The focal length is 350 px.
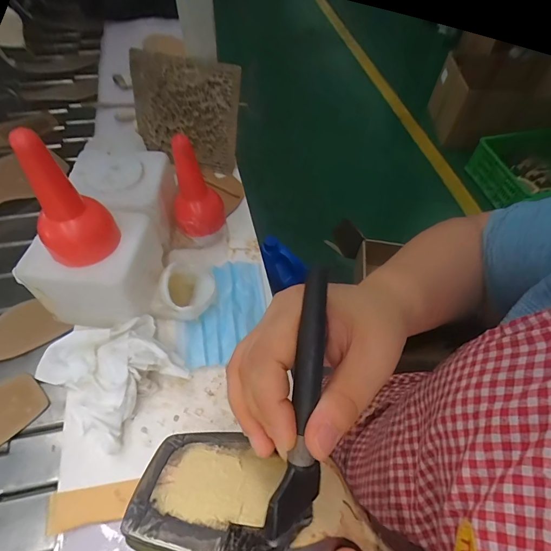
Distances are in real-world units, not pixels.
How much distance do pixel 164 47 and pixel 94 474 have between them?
0.759m

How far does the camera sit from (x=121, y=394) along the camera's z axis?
368mm

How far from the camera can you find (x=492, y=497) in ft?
0.648

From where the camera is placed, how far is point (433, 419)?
0.258 metres

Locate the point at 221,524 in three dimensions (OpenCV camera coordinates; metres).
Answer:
(-0.027, 0.125, 0.177)

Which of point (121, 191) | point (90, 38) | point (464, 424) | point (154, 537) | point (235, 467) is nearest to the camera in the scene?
point (154, 537)

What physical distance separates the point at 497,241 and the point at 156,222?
370mm

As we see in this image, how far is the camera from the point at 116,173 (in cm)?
44.3

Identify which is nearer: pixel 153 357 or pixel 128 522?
pixel 128 522

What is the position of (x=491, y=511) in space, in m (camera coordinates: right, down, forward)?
(0.120, 0.131, 0.196)

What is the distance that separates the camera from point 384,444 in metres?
0.333

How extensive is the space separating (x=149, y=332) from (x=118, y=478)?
0.155 metres

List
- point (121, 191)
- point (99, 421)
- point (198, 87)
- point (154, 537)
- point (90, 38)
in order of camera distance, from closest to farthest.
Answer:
point (154, 537) < point (99, 421) < point (121, 191) < point (198, 87) < point (90, 38)

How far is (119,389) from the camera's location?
0.369 meters

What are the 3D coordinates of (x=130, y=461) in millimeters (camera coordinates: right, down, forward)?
(-151, 194, 367)

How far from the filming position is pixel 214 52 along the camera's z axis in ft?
1.639

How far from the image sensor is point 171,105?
55.9 cm

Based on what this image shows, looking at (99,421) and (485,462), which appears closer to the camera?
(485,462)

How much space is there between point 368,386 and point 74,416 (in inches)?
13.80

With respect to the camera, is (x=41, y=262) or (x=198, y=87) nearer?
(x=41, y=262)

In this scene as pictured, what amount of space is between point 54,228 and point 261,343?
0.942ft

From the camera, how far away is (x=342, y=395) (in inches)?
6.86

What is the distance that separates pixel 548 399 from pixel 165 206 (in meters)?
0.435
